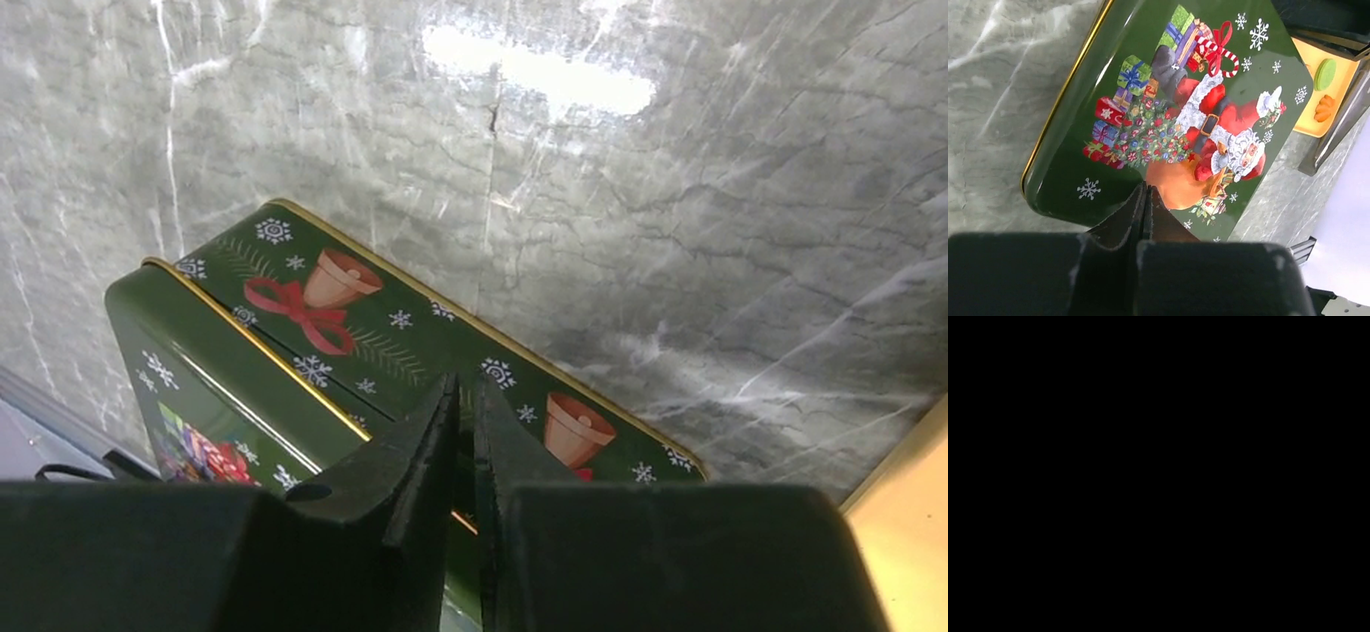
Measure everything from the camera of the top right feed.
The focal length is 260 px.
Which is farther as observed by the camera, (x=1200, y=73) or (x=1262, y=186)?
(x=1262, y=186)

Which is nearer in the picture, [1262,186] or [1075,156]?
[1075,156]

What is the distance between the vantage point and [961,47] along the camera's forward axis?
0.412ft

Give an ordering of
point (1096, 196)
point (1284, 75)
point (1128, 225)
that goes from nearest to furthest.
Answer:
point (1128, 225) < point (1096, 196) < point (1284, 75)

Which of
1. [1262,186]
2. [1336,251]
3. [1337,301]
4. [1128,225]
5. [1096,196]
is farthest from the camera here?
[1336,251]

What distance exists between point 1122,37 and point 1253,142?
12.5cm

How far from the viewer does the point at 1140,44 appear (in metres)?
0.120

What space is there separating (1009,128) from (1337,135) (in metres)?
0.492

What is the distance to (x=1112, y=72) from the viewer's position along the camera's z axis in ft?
0.390

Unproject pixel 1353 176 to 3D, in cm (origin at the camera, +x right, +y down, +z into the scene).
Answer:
(50.7, 4.4, 66.1)

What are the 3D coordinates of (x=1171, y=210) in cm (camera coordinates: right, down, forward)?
(0.9, 3.3, 17.2)

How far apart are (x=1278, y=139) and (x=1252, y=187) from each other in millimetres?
44

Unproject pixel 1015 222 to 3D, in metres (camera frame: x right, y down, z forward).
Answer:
(-0.097, 0.043, 0.175)

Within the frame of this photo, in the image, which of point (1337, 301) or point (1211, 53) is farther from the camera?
point (1337, 301)

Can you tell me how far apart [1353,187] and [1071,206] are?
30.04 inches

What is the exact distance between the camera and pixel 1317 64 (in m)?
0.344

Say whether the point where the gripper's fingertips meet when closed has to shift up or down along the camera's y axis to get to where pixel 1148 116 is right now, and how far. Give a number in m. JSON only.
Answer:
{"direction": "up", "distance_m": 0.040}

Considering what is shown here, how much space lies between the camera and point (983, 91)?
5.40 inches

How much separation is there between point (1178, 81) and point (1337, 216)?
0.745 meters

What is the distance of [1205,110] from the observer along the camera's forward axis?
0.156m

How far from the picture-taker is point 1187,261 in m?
0.032

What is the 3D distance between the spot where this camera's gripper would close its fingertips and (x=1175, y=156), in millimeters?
27

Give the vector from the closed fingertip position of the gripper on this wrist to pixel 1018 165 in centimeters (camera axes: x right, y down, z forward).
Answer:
(-8.2, -1.4, 1.3)

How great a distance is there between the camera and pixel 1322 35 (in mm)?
168

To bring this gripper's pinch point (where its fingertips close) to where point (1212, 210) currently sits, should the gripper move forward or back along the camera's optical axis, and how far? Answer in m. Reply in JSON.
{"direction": "forward", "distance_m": 0.047}

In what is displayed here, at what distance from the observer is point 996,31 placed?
5.17 inches

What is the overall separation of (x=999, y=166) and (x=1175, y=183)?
4.28 inches
